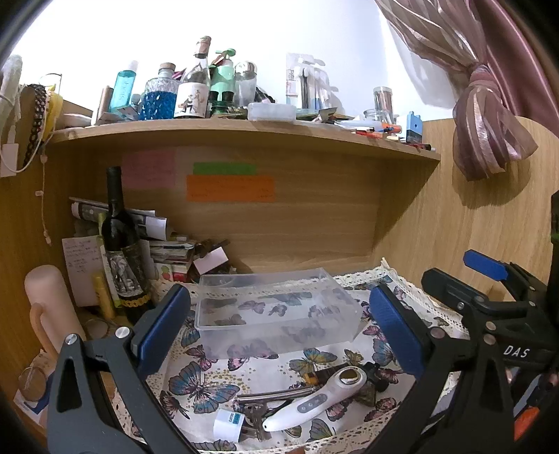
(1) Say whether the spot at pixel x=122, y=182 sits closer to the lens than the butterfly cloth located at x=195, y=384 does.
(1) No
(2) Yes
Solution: 1
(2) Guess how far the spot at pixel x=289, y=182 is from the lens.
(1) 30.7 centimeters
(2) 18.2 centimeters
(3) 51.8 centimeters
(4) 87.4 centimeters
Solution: 3
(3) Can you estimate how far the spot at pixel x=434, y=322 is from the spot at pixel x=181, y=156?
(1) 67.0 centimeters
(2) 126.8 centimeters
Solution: 1
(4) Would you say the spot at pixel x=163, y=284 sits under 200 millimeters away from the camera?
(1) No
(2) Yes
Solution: 1
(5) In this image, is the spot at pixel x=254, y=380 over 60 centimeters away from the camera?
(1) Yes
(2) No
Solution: 2
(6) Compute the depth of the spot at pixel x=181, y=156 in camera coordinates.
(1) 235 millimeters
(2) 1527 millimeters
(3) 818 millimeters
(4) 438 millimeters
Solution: 4
